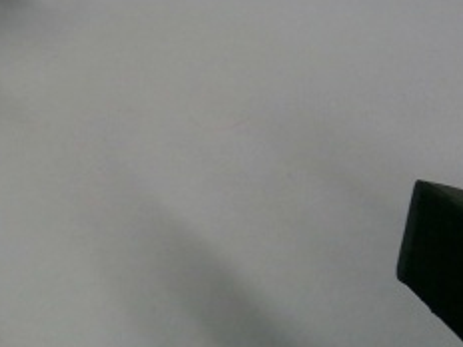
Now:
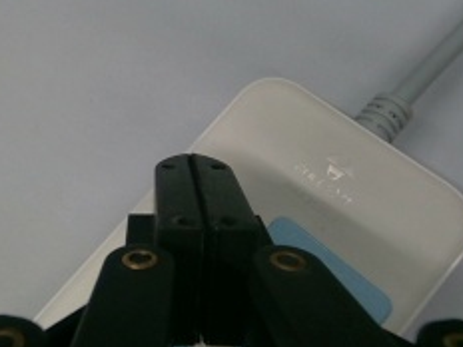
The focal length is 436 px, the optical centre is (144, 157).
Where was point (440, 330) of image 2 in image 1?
on the gripper
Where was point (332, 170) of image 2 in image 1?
out of view
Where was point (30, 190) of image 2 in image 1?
out of view
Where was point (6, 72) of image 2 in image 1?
out of view
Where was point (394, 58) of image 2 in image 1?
out of view
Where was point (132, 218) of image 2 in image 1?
on the gripper
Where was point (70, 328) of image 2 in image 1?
on the gripper
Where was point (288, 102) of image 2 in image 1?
out of view
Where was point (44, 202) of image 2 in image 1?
out of view
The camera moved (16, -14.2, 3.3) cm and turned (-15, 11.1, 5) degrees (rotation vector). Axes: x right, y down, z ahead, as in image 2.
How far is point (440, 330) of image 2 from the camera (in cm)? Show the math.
Match in image 1: it moves with the camera, so can't triangulate
Estimated depth: about 5.7 cm
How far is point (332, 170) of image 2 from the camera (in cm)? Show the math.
Match in image 1: out of view, so can't triangulate
Estimated depth: about 11.4 cm
